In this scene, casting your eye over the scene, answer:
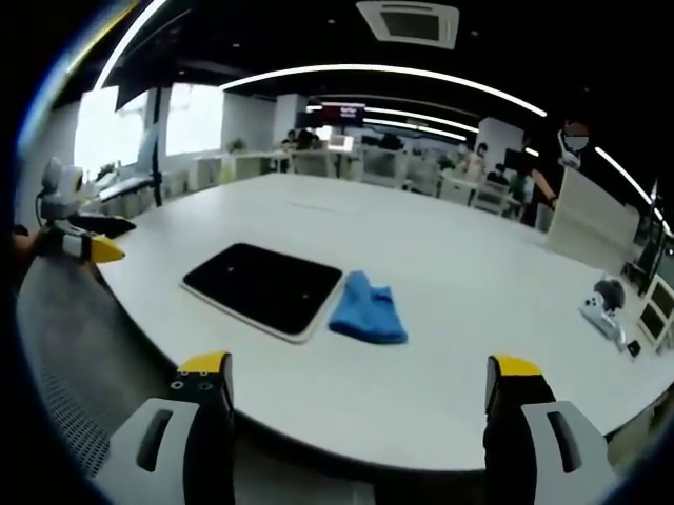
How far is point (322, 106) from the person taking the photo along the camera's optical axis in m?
2.68

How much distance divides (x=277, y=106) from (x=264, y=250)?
745.6 cm

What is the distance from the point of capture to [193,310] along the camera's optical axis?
0.786 ft

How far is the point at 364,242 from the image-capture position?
1.603 ft

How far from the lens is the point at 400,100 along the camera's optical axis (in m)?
4.57

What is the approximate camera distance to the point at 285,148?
14.199ft

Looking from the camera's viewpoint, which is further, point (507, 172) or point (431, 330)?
point (507, 172)

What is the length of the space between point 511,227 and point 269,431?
116.3 centimetres

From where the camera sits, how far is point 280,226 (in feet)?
1.71

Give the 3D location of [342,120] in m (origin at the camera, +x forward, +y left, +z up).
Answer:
(2.715, 0.099, 1.942)

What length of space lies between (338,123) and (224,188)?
251.1 cm

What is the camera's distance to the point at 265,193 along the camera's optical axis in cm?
81.7

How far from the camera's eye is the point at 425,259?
17.72 inches

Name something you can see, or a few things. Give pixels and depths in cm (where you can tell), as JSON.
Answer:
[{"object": "white table", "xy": [453, 305], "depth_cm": 31.8}, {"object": "blue cloth", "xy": [367, 310], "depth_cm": 26.3}, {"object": "dark mirror", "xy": [263, 287]}]

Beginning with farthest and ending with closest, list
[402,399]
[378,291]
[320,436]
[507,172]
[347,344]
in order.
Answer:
[507,172] → [378,291] → [347,344] → [402,399] → [320,436]

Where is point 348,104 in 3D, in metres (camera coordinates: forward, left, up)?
(2.594, 0.025, 2.155)

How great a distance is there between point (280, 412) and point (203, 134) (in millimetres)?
6108

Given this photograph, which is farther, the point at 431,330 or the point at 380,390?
the point at 431,330
